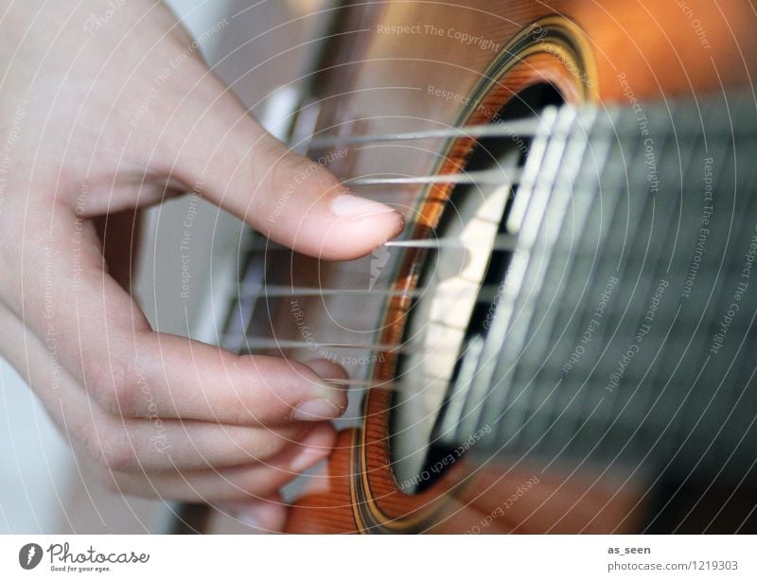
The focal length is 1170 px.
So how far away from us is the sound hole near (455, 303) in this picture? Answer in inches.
Looks like 9.2 in.

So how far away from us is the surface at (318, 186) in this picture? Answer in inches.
Looks like 8.8 in.

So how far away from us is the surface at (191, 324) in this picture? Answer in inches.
Looks like 8.8 in.

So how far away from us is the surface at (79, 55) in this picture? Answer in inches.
Looks like 8.7 in.

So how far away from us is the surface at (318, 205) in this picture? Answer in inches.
Looks like 8.7 in.

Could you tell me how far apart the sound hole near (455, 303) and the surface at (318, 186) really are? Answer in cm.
Best guess: 3.6 cm.

